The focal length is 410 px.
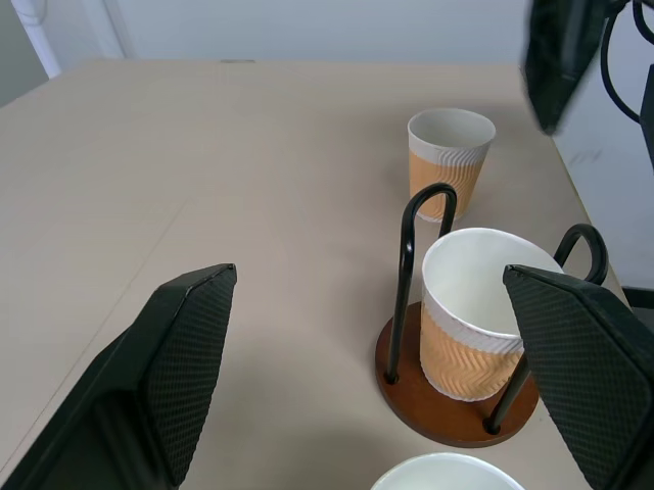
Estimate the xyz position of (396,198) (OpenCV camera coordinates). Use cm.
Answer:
(6.9, -4.8, 40.3)

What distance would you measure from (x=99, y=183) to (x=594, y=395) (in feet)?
1.646

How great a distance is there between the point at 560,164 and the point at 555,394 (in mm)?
422

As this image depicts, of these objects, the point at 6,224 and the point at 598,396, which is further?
the point at 6,224

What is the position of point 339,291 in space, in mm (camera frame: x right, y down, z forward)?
(9, 36, 321)

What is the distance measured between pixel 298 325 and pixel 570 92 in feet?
0.740

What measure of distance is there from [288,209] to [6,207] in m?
0.314

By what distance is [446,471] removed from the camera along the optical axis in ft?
0.522

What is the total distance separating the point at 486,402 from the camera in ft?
0.797

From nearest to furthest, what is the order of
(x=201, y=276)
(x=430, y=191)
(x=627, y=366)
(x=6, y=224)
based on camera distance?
(x=627, y=366) < (x=201, y=276) < (x=430, y=191) < (x=6, y=224)

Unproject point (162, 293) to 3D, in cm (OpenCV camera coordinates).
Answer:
(-3.2, 0.9, 7.7)

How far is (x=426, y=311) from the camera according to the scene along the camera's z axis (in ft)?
0.691

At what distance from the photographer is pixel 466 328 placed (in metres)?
0.186

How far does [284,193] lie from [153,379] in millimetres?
363

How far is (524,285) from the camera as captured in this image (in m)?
0.096

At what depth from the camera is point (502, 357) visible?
195 mm

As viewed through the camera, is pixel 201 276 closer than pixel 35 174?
Yes

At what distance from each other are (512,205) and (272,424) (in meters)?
0.297

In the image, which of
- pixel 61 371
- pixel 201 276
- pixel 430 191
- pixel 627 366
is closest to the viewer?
pixel 627 366

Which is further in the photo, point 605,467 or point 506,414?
point 506,414

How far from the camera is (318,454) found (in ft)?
0.771

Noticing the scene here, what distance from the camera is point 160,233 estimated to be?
0.384 metres

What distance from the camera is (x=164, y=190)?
1.424 ft
